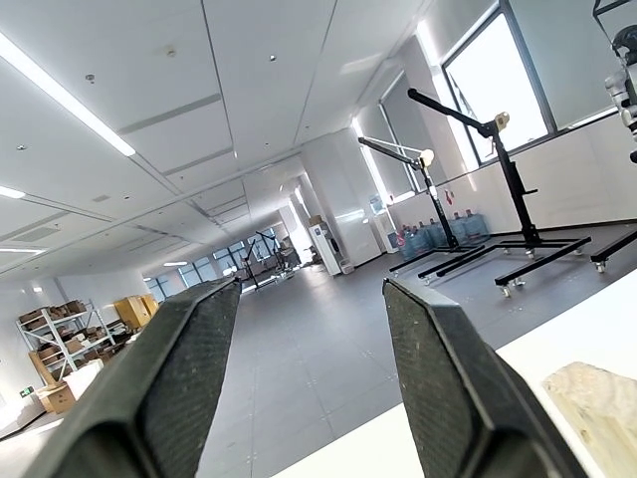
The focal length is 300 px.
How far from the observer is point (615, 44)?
57.28 inches

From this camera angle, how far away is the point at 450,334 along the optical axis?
0.064 metres

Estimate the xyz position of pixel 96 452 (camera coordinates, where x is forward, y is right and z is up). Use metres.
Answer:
(0.043, -0.032, -0.028)

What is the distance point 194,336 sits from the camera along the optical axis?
0.065 m

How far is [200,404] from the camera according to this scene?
0.226 ft

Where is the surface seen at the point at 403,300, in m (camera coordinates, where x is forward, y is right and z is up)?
(0.083, 0.023, -0.011)

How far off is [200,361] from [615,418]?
0.747 feet

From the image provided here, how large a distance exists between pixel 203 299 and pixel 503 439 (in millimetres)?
68

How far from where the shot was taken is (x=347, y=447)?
1.406 ft

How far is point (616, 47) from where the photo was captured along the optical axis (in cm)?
145.7

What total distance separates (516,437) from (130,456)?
6.8cm

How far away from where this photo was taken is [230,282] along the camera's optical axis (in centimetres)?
8.7

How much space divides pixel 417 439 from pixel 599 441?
193mm

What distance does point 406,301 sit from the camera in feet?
0.264

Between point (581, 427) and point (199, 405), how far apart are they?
0.809 feet

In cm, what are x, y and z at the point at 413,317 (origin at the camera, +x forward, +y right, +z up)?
(7.6, 2.4, -1.4)

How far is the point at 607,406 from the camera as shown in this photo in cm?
17.5

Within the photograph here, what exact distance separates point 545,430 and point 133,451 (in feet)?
0.243
